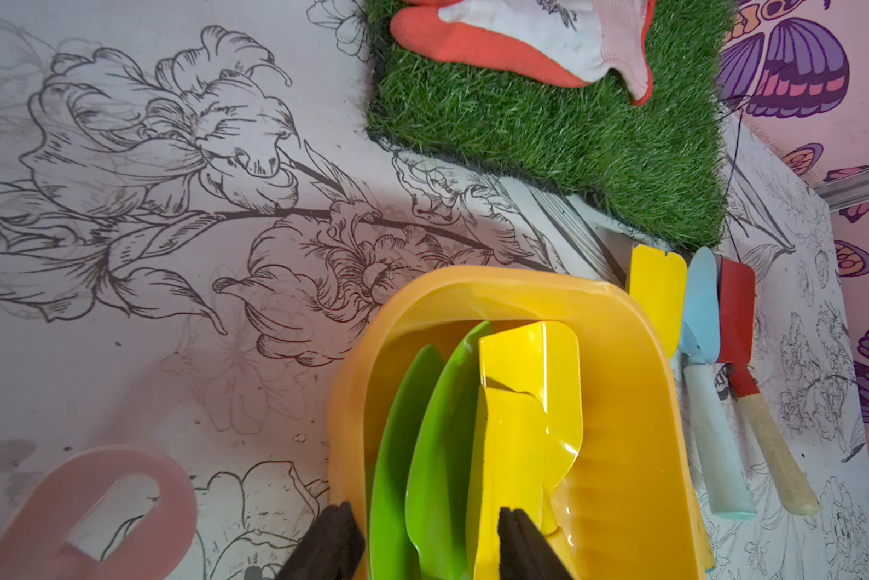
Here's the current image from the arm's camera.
[request] The pink lid at (34, 555) is on the left or the right of the end effector?
1: left
2: right
[reply] 1
